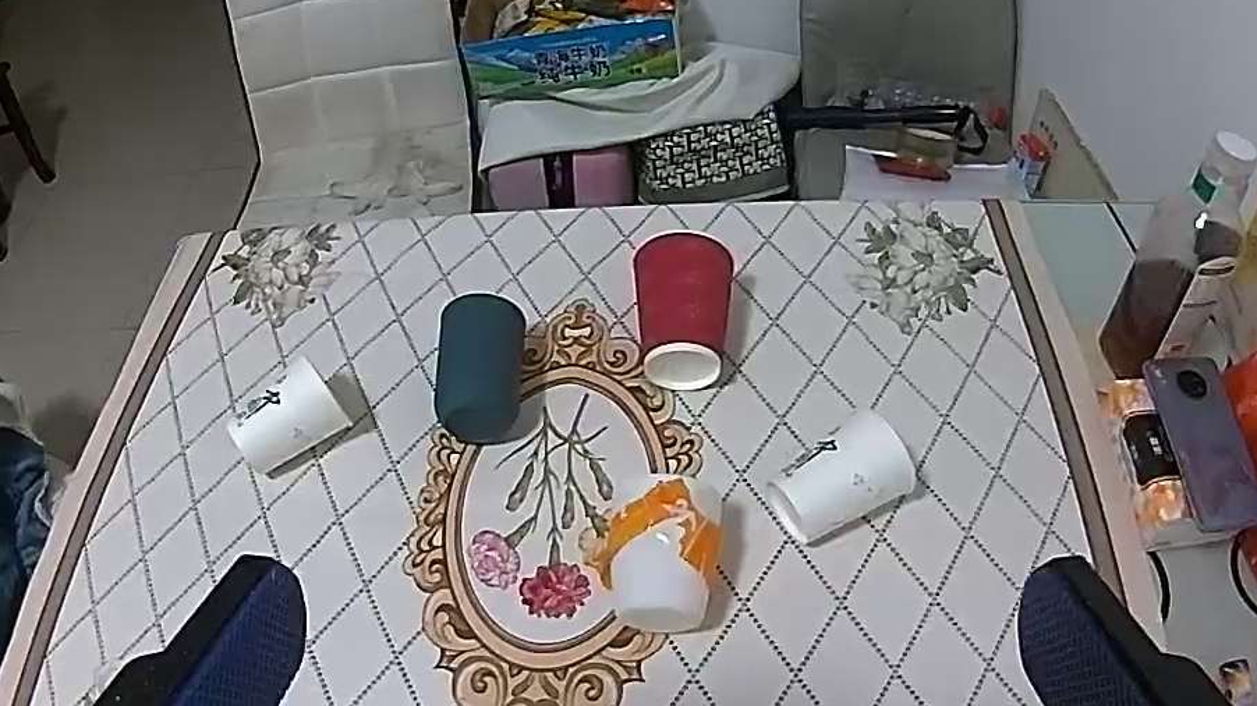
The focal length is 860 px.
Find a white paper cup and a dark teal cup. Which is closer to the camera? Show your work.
White paper cup: pixel (857, 474), depth ≈ 58.2 cm
Dark teal cup: pixel (477, 347), depth ≈ 66.2 cm
Comparison: 58.2 < 66.2
Closer: white paper cup
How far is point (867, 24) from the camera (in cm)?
142.0
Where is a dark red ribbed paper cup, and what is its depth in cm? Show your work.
Pixel: (686, 272)
Opposite edges: (683, 233), (683, 390)
Span in pixels = 390 - 233 = 157 px
Actual span ≈ 13.0 cm
Distance from the camera = focal length × actual span / span in pixels = 860 × 13.0 / 157 = 71.2 cm
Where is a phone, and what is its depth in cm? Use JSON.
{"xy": [1213, 454], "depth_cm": 56.4}
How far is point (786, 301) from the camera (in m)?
0.78
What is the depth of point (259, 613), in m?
0.09
